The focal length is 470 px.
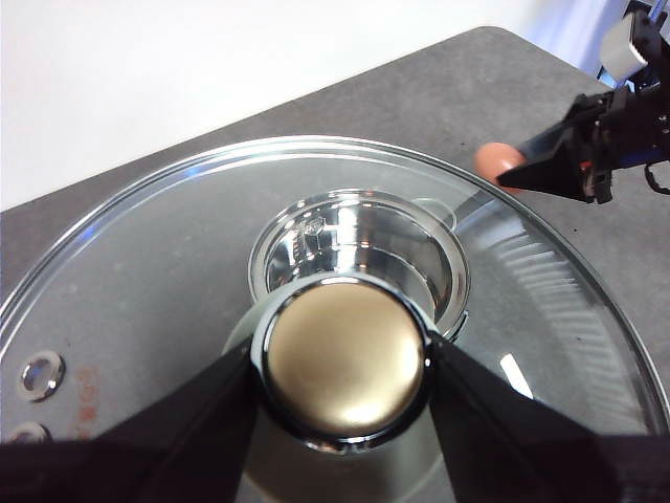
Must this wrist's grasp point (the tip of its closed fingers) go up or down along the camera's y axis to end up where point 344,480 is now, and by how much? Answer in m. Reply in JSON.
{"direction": "down", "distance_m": 0.029}

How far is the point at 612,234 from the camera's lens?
72.1 centimetres

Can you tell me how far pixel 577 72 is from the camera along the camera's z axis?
1009mm

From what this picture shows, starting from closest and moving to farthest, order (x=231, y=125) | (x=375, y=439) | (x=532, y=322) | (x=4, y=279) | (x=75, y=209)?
(x=375, y=439)
(x=532, y=322)
(x=4, y=279)
(x=75, y=209)
(x=231, y=125)

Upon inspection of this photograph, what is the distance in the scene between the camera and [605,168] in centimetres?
43.0

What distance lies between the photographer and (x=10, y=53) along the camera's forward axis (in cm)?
58.6

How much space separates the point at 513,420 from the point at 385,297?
0.134 ft

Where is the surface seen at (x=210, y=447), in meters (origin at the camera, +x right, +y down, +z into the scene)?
(-0.025, 0.037, 0.091)

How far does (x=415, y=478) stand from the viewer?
0.402 feet

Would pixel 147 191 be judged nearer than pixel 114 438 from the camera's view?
No

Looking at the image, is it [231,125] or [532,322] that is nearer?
[532,322]

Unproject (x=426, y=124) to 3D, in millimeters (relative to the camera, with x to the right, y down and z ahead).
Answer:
(156, -238, 886)

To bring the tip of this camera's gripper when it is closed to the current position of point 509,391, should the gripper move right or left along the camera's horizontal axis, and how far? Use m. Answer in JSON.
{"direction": "right", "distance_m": 0.033}

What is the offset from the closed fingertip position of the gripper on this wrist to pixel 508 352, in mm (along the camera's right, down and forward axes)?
(199, 94, 440)

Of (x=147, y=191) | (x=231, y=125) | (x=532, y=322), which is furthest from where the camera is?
(x=231, y=125)

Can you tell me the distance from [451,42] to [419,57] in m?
0.105

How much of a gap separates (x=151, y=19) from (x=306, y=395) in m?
0.714

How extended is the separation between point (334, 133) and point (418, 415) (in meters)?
0.801

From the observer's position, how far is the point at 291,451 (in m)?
0.116

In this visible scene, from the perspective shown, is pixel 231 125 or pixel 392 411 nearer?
pixel 392 411

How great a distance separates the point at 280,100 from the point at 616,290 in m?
0.650

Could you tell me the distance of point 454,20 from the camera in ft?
3.507

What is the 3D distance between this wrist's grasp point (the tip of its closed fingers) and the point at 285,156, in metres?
0.141

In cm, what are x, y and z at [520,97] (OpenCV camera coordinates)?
(35.1, -30.5, 94.3)

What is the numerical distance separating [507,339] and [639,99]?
1.002 ft

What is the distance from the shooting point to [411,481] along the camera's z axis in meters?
0.122

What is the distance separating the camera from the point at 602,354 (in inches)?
8.52
